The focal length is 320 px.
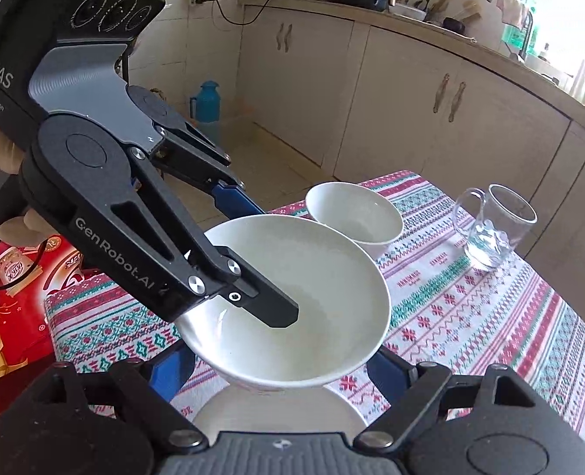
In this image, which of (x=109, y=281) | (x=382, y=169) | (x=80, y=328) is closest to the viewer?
(x=80, y=328)

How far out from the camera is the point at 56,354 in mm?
220

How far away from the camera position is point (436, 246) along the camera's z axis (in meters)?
0.41

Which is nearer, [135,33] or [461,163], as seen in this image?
[135,33]

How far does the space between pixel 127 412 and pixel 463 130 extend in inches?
41.85

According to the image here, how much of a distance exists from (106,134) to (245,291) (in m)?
0.09

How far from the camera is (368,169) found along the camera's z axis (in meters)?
1.23

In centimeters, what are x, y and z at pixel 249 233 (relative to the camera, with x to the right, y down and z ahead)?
(-2.3, -0.2, 17.2)

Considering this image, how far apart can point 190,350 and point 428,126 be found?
3.514 feet

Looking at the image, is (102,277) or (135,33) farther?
(102,277)

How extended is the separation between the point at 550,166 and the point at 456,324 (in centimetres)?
72.1

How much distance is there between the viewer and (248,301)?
13.1 cm

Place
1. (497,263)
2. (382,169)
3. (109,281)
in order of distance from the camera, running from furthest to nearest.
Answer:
(382,169)
(497,263)
(109,281)

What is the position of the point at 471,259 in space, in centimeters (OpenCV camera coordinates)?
(25.1, 2.5, 40.5)

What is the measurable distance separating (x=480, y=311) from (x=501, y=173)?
691 millimetres

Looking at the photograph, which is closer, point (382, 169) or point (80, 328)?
point (80, 328)

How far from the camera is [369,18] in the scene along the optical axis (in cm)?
93.8

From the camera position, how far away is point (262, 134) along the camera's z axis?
5.552 ft

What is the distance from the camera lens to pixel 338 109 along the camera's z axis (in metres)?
1.25

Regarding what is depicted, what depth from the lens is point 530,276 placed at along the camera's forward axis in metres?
0.40

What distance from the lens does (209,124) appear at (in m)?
1.50

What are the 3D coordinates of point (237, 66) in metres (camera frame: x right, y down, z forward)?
(-0.298, -0.976, 1.639)

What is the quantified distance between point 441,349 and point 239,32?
1782mm
